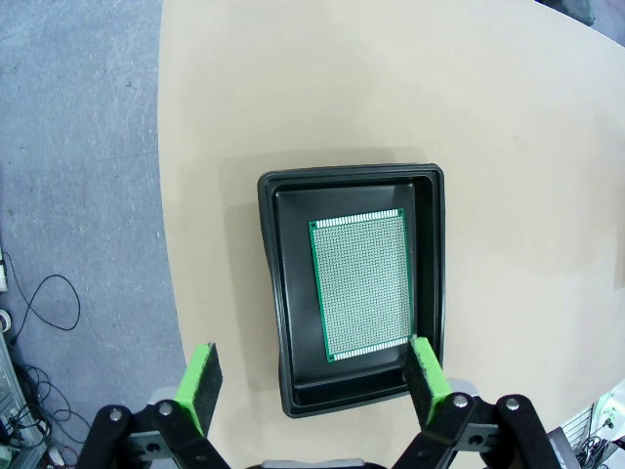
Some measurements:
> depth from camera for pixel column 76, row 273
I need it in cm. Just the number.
101.8
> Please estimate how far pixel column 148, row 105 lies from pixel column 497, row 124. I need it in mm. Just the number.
1048
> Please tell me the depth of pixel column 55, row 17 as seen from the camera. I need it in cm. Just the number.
84.8
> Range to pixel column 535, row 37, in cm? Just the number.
29.9
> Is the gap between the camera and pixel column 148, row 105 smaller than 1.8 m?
yes
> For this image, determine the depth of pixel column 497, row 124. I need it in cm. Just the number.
29.7
